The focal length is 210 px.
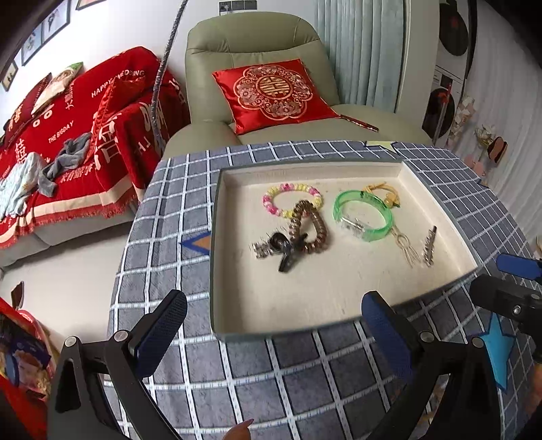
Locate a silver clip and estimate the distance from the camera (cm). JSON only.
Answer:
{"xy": [429, 245], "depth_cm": 20.2}

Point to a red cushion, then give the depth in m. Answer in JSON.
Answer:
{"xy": [274, 93], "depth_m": 0.669}

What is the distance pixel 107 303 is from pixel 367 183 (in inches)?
43.03

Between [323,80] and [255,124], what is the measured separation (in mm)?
540

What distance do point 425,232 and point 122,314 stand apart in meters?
0.37

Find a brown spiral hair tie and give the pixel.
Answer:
[310,230]

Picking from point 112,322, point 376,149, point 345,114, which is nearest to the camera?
point 112,322

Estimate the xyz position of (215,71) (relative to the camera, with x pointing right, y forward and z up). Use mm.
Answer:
(-259, 709, 716)

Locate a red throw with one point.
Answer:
(68, 118)

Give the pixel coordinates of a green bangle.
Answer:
(364, 215)

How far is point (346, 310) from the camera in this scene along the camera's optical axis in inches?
6.66

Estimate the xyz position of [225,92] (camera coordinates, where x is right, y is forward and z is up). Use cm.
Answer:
(-19.3, 69.4, 56.2)

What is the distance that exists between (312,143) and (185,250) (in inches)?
12.01

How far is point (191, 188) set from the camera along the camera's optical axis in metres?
0.30

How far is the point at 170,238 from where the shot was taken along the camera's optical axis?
23.3cm

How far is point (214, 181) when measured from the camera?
0.991 feet

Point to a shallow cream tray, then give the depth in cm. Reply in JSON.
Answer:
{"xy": [305, 305], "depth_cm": 17.4}

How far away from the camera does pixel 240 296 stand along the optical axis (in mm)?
181

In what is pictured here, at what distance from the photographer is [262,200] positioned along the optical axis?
264 millimetres

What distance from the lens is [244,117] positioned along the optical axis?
66.8cm

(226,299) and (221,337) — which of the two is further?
(226,299)

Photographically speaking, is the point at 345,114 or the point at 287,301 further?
the point at 345,114

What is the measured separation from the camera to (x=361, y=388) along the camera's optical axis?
0.406 ft
